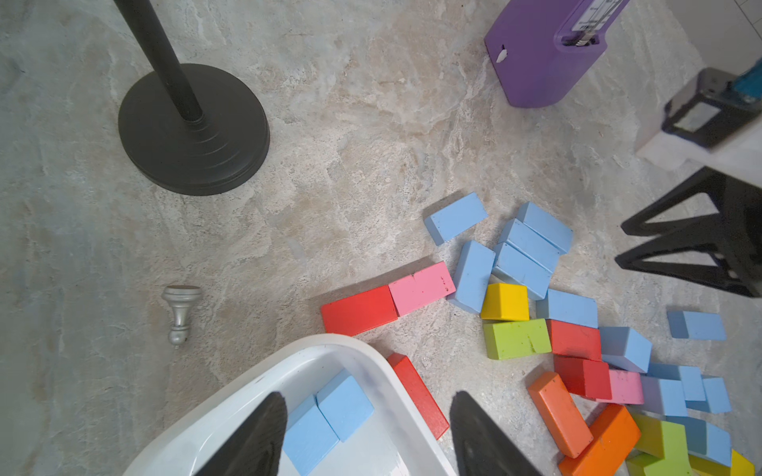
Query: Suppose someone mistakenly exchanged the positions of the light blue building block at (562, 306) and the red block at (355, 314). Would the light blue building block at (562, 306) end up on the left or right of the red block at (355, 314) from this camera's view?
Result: Left
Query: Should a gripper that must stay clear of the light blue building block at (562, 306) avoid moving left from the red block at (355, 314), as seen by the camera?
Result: No
